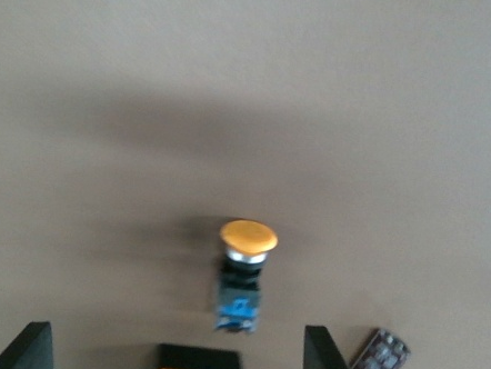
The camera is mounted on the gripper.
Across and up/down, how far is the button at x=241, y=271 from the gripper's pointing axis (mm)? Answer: right: 34 mm, down: 23 mm
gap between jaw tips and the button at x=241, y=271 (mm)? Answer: ~149 mm
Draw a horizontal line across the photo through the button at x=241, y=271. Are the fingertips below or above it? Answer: below
